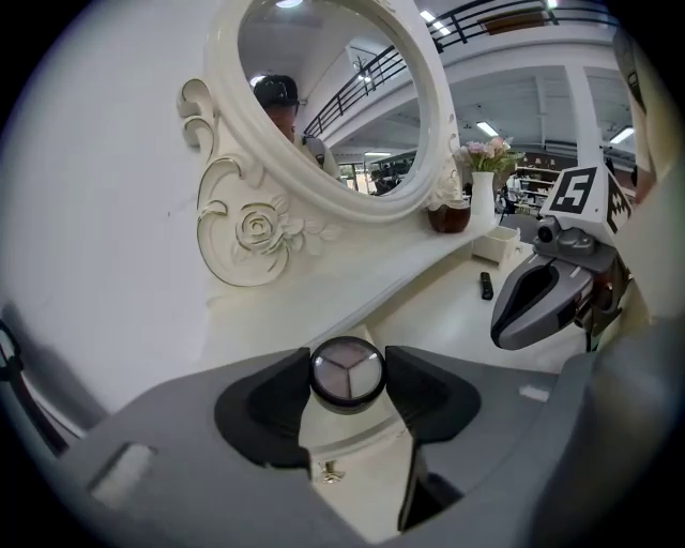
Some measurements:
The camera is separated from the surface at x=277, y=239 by 8.2 inches.
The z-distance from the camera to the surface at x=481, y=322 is 8.3 inches.
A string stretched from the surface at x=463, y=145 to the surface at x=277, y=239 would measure 25.8 inches.
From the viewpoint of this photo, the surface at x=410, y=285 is 13.4 inches away.
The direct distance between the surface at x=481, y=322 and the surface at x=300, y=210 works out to 13.3 inches.
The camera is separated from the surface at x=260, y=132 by 6.1 inches.
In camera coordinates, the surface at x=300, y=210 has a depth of 9.0 inches.
